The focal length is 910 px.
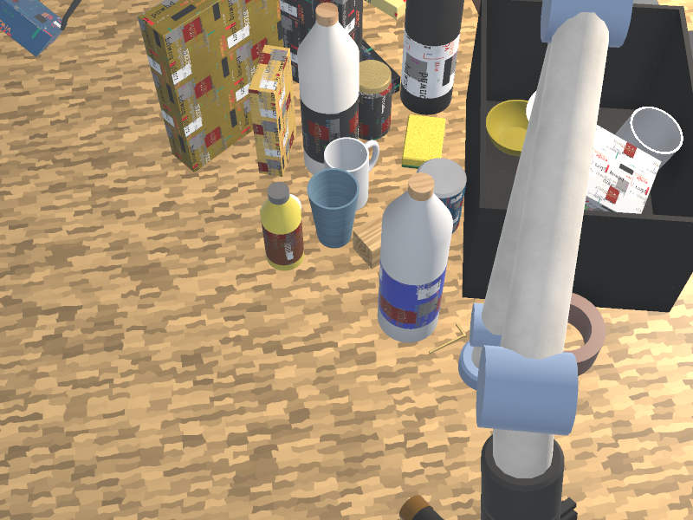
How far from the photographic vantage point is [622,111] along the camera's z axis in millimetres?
1533

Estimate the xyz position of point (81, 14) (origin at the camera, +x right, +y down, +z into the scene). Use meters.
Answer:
(-0.486, -0.451, 1.675)

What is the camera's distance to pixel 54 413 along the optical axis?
123.9cm

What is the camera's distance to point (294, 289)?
1.347m

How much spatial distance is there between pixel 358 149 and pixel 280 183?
183 mm

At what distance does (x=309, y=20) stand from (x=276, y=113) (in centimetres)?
19.2

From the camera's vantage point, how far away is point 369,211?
1425 millimetres

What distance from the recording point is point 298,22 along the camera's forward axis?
4.776 feet

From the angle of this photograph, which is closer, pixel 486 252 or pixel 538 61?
pixel 486 252

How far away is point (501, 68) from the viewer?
4.864 feet

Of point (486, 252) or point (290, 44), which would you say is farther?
point (290, 44)

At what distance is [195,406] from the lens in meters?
1.244

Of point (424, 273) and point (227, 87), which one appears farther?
point (227, 87)

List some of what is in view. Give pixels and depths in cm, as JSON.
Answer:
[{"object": "jar", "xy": [374, 100], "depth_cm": 141.8}, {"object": "bottle", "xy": [281, 228], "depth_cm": 127.3}, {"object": "cup", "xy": [333, 195], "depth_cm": 136.6}]

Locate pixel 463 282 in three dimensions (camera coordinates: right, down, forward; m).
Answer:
(0.171, 0.034, 1.339)

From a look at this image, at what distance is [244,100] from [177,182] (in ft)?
0.554

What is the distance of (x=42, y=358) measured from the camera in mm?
1286

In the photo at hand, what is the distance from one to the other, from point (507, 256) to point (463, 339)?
325 mm
